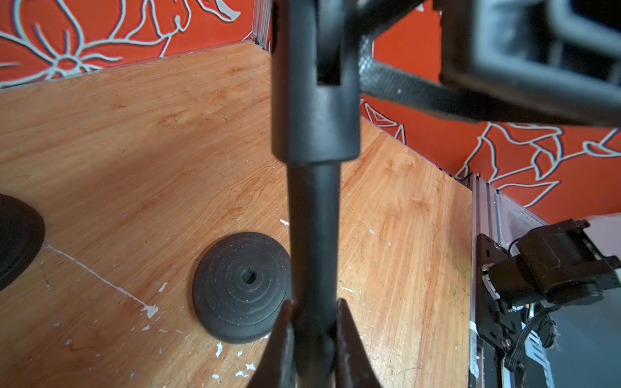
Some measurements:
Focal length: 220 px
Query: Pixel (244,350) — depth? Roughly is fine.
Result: About 22 cm.
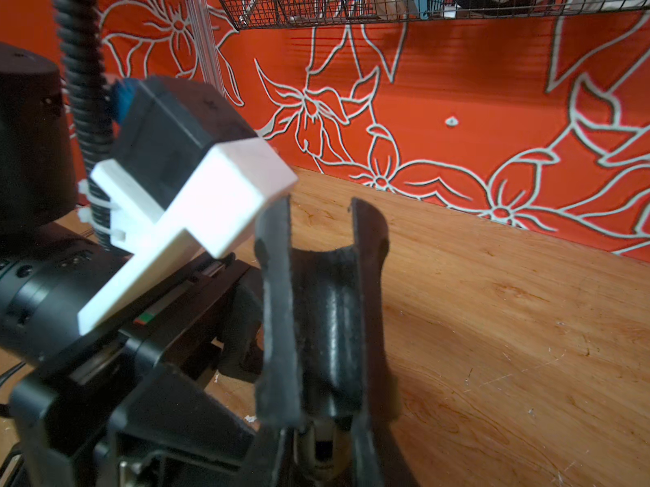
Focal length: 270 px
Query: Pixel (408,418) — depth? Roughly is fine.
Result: About 24 cm.
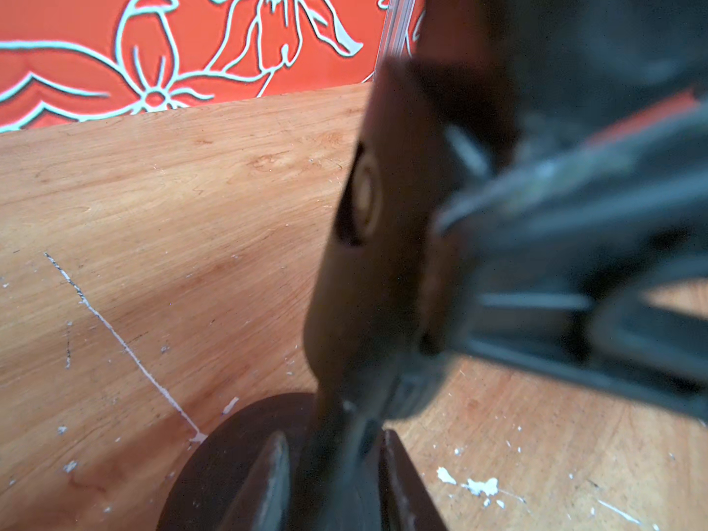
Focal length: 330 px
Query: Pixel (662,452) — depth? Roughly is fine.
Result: About 22 cm.
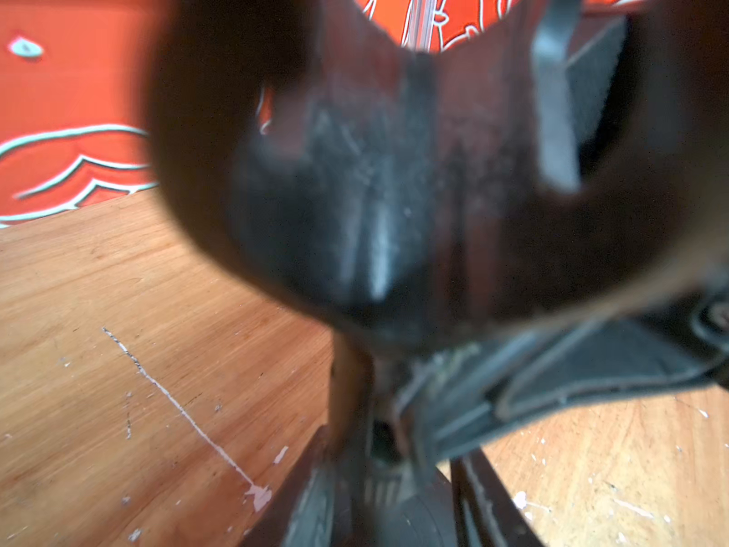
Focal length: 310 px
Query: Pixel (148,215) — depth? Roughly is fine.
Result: About 36 cm.
